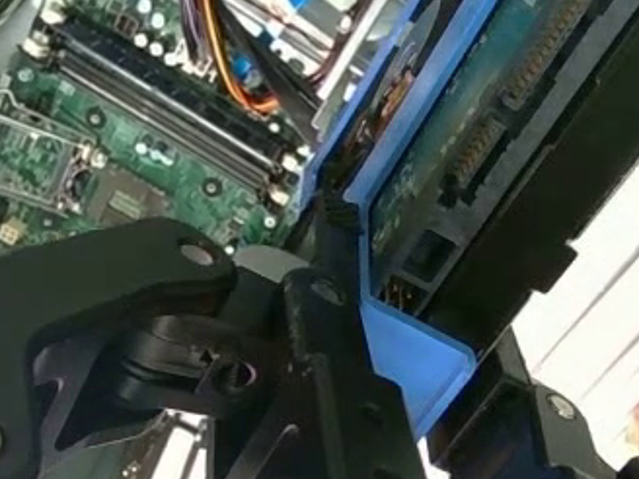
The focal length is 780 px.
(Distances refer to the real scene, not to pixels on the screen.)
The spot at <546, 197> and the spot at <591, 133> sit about 1.1 cm from each other.
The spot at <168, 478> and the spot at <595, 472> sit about 42.0 cm from each other.
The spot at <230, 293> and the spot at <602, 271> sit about 40.5 cm from each other.
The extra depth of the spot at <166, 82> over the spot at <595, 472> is 31.9 cm.
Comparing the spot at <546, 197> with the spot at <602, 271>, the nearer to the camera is the spot at <546, 197>.
